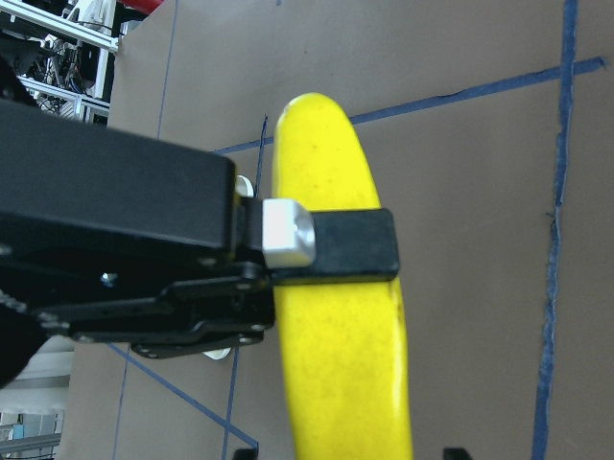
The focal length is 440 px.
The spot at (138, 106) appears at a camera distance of 106.1 centimeters.
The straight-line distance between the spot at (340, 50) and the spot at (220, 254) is 48.3 centimeters.
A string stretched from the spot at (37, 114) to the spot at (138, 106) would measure 105.6 centimeters.
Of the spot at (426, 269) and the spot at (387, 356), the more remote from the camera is the spot at (426, 269).
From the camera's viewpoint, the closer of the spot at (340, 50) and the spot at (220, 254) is the spot at (220, 254).
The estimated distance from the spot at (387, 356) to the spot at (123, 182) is 7.9 centimeters.
